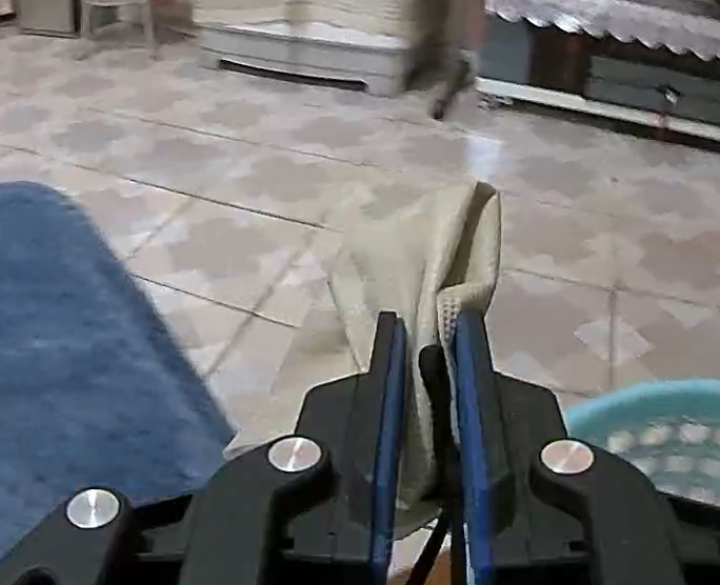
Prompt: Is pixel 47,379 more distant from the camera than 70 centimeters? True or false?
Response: false

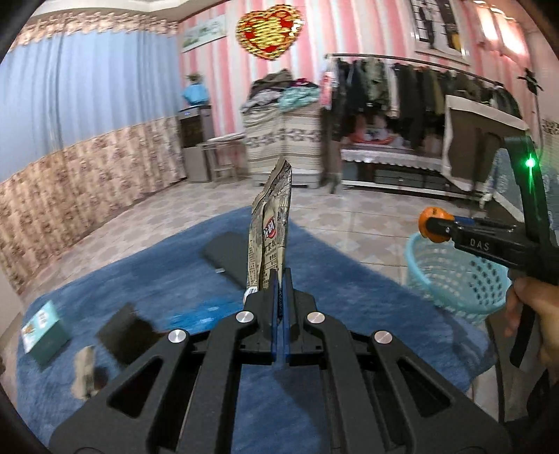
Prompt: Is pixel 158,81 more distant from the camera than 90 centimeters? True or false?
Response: true

